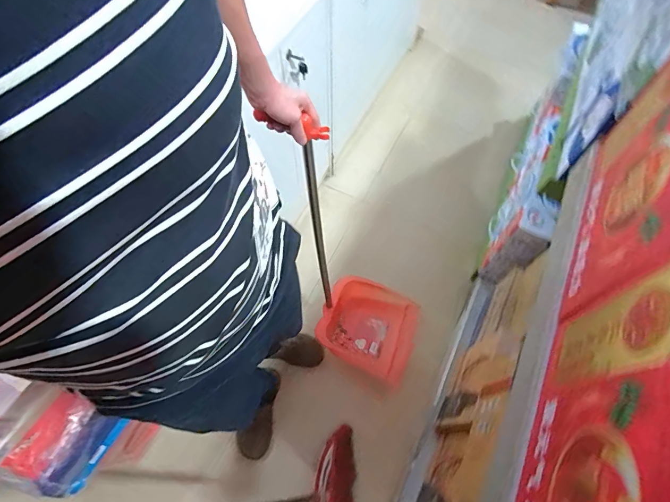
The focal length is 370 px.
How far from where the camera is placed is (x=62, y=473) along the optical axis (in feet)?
2.546

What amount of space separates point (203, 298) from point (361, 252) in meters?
1.410

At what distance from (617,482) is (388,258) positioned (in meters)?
1.358

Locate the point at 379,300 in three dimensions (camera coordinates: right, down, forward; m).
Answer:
(0.151, 0.167, 1.250)

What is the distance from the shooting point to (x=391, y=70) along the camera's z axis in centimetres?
233.7

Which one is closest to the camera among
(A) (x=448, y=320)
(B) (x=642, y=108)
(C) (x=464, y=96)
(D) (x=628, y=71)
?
(B) (x=642, y=108)

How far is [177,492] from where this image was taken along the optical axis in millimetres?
1188

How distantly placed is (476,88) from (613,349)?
2160mm

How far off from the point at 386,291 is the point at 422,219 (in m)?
0.607

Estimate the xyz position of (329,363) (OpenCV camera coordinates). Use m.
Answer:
(-0.023, 0.442, 1.472)

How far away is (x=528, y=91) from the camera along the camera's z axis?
2.025 meters

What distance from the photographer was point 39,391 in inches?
29.56

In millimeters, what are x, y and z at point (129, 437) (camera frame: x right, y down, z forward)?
(-560, 510, 1020)

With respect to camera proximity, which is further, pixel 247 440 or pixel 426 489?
pixel 247 440

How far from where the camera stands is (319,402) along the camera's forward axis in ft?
4.573

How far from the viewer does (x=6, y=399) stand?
0.681 metres

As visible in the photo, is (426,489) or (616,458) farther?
(426,489)

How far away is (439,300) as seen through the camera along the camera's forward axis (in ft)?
4.875

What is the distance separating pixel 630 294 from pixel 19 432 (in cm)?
105.3

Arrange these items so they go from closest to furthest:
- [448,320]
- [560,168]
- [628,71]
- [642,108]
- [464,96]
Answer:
[642,108] < [628,71] < [560,168] < [448,320] < [464,96]

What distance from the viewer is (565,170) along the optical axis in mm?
880

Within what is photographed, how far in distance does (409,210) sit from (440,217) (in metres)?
0.172

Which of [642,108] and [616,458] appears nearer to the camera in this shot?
[616,458]
